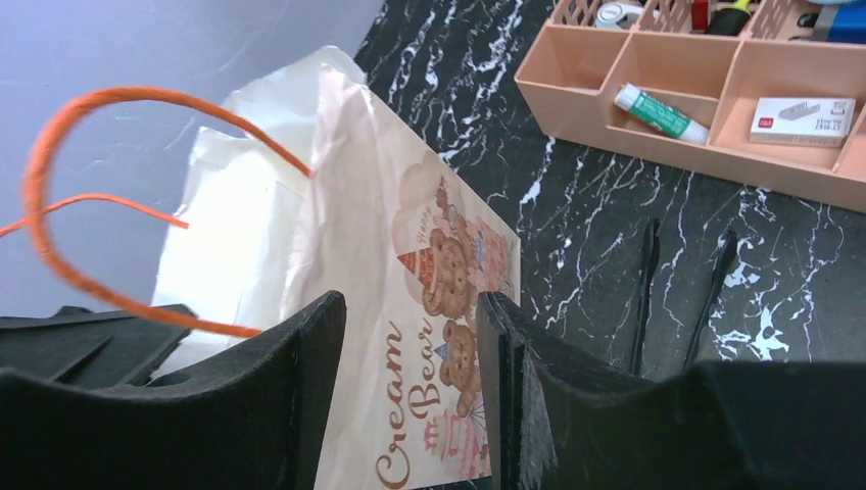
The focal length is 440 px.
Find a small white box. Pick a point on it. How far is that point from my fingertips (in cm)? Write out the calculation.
Where the fingertips would meet: at (408, 300), depth ≈ 14.9 cm
Small white box: at (798, 121), depth ≈ 31.6 cm
Ahead = object depth - fingertip depth = 31.6 - 14.9 = 16.7 cm
Right of the fingertips ≈ 27.1 cm
Down from the fingertips ≈ -10.9 cm
Distance = √(ahead² + right² + down²) = √(16.7² + 27.1² + (-10.9)²) = 33.6 cm
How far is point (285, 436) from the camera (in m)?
0.087
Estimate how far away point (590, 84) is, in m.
0.439
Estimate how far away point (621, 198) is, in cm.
40.4
